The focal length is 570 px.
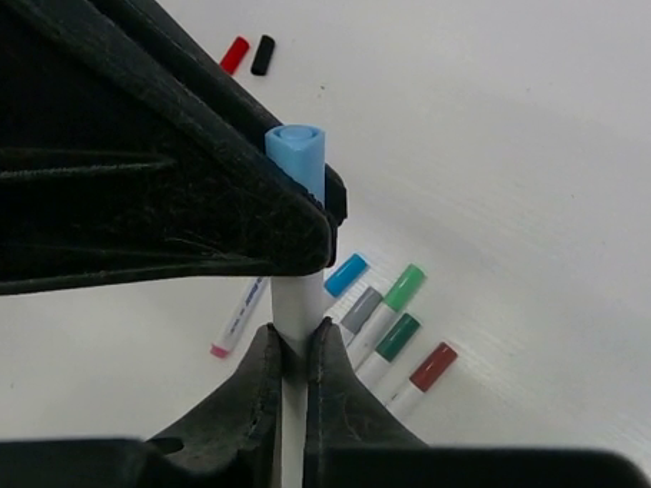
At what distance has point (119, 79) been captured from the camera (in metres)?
0.094

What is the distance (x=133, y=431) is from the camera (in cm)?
37.7

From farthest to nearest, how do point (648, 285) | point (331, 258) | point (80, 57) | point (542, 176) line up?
point (542, 176), point (648, 285), point (331, 258), point (80, 57)

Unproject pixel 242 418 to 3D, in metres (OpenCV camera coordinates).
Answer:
(-0.013, 0.026, 0.085)

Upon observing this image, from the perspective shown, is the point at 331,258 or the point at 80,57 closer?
the point at 80,57

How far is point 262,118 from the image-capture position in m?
0.118

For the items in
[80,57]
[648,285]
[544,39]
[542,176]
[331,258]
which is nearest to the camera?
[80,57]

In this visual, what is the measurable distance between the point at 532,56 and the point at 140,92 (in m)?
0.337

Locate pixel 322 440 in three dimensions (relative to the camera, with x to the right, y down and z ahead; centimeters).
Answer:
(0.0, 2.6, 7.4)

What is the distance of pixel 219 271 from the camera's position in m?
0.115

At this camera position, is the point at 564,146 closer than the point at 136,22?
No

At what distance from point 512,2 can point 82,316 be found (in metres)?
0.382

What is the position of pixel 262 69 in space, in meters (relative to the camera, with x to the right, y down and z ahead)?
(-0.048, -0.132, 0.433)

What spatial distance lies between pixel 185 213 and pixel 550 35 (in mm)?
343

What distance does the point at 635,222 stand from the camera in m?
0.320

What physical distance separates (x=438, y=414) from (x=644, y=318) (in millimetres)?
123

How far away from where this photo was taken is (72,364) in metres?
0.410

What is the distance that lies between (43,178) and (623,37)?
36.8 cm

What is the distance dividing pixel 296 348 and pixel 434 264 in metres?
0.239

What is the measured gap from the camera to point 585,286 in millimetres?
317

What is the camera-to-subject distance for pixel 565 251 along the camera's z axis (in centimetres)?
32.7

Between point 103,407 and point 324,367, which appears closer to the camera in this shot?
point 324,367

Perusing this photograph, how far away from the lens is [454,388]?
32.2cm
